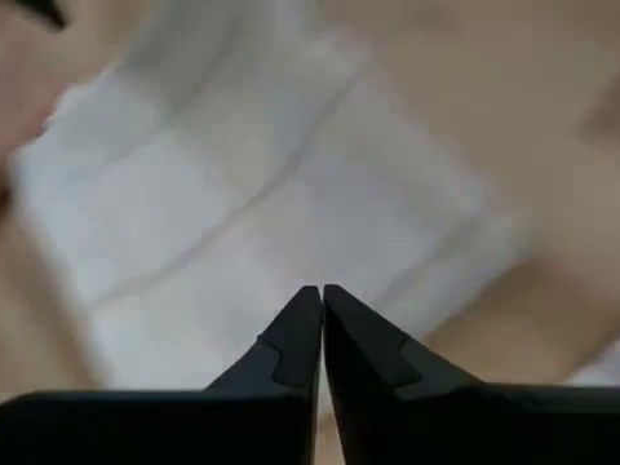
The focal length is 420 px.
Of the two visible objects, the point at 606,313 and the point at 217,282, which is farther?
the point at 217,282

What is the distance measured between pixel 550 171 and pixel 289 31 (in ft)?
0.54

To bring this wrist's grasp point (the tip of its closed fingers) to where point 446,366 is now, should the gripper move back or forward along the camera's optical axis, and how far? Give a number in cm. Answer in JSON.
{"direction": "back", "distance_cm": 4.3}

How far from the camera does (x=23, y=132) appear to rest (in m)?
0.29

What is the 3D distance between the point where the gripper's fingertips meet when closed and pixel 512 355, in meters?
0.11

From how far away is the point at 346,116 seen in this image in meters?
0.23

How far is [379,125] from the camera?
224 millimetres

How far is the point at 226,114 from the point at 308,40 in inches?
2.57

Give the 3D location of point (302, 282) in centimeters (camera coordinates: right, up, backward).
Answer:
(-0.4, -2.5, -21.1)

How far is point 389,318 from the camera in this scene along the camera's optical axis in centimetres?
19.7

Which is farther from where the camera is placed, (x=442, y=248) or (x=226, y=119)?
(x=226, y=119)

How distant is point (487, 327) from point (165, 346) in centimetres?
15.9

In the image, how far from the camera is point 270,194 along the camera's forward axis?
9.02 inches

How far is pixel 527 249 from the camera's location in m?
0.19

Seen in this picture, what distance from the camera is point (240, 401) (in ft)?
0.11

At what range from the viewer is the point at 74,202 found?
263mm

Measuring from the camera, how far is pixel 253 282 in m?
0.22

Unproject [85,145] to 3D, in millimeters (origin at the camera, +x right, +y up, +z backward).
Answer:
(-152, 59, -274)

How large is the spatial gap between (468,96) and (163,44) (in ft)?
0.66

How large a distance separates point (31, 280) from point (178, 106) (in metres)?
0.15

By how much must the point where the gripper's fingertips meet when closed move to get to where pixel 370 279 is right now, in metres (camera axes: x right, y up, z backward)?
(0.025, -0.004, -0.094)

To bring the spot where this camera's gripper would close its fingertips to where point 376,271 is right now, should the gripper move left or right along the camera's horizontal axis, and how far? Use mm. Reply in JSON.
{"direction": "right", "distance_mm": 28}

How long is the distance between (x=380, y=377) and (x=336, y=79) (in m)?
0.21

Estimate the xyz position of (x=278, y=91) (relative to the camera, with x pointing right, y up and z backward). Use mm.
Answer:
(-19, 83, -246)
